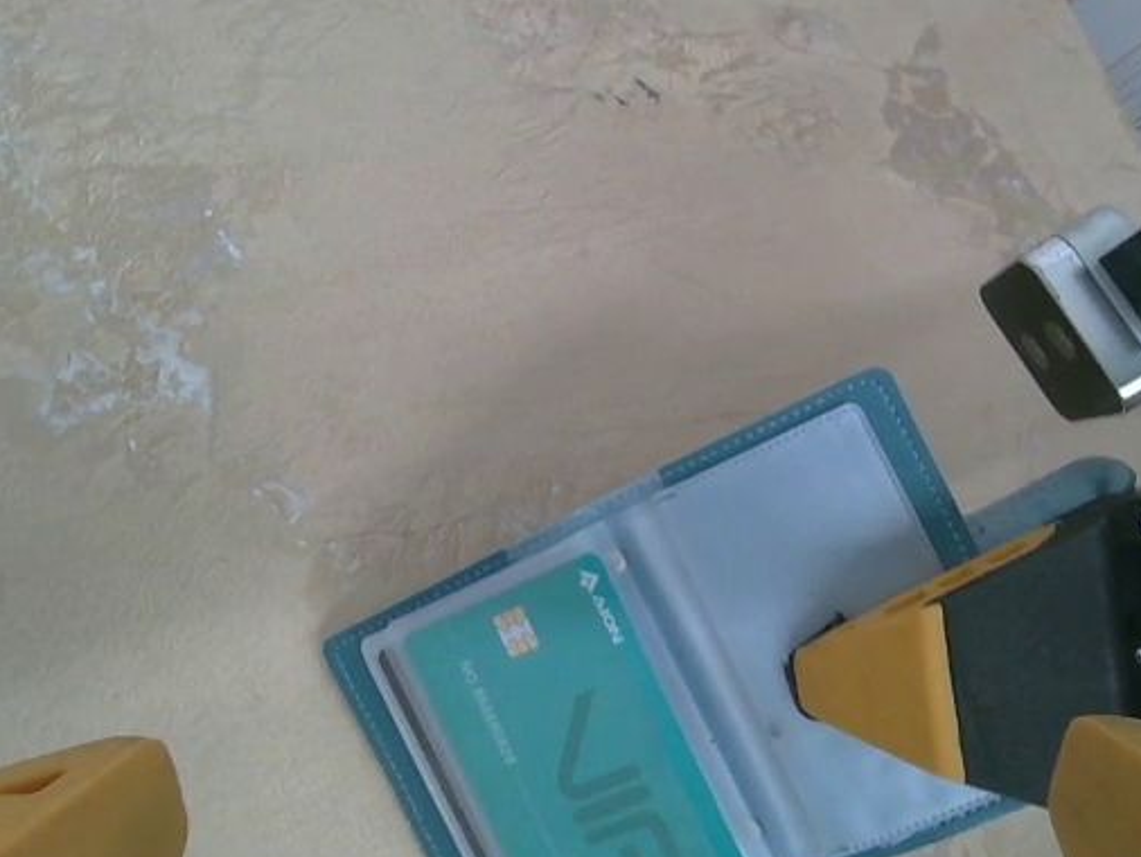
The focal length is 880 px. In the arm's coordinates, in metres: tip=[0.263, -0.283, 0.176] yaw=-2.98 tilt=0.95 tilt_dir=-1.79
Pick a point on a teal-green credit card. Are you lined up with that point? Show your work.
Teal-green credit card: at (560, 734)
Where the gripper would land if lowered straight down: (317, 791)
Gap right in the picture ≈ 0.047 m
Gap up in the picture ≈ 0.013 m
Picture right, in the arm's axes = (cos(yaw), sin(yaw)) = (cos(-2.98), sin(-2.98)) = (-0.987, -0.161)
Picture up, in the arm's axes = (-sin(yaw), cos(yaw)) = (0.161, -0.987)
Move = gap right × picture right + gap up × picture up = 0.047 × (-0.987, -0.161) + 0.013 × (0.161, -0.987) = (-0.044, -0.020) m
New position = tip + move = (0.263, -0.283) + (-0.044, -0.020) = (0.219, -0.303) m
Distance to move = √((-0.044)² + (-0.020)²) = 0.048 m
Lined up (within 0.02 m)? 0.048 ≥ 0.02, so no
